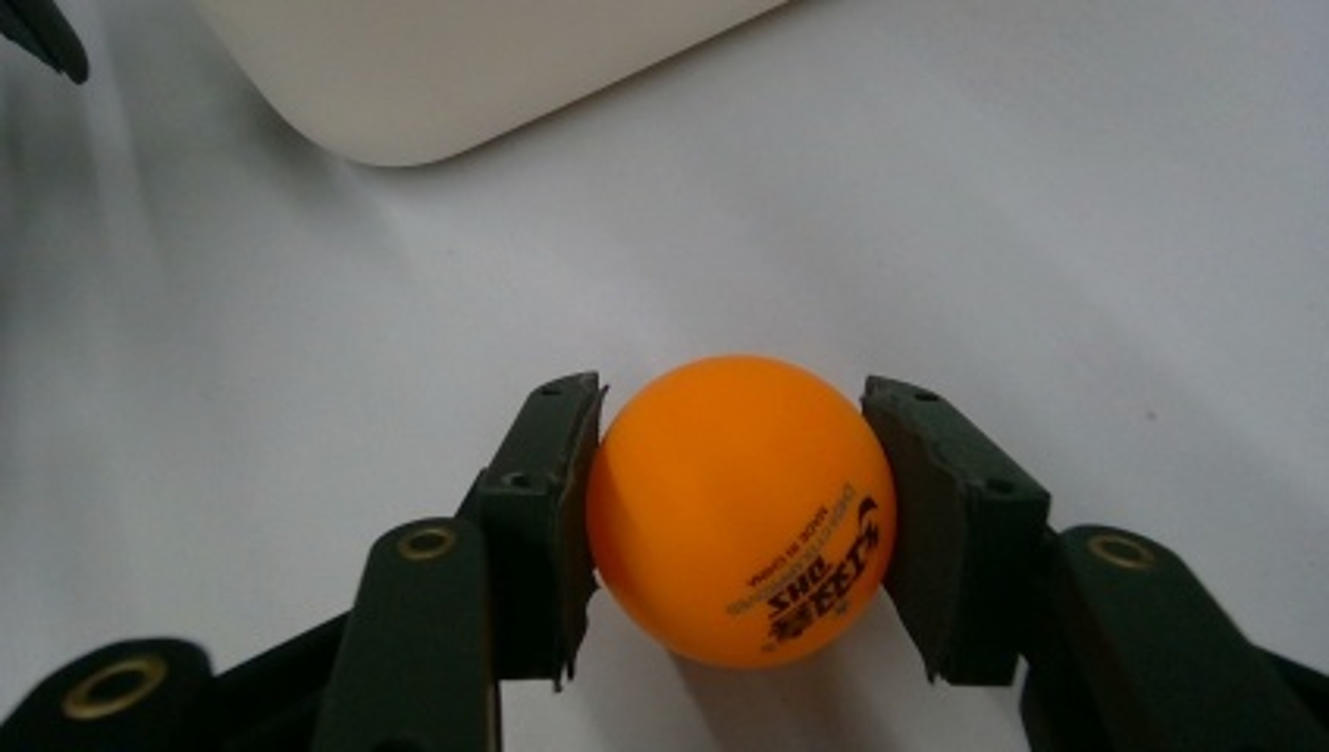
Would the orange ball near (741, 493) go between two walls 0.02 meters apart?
no
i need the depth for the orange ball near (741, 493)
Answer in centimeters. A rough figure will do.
6 centimeters
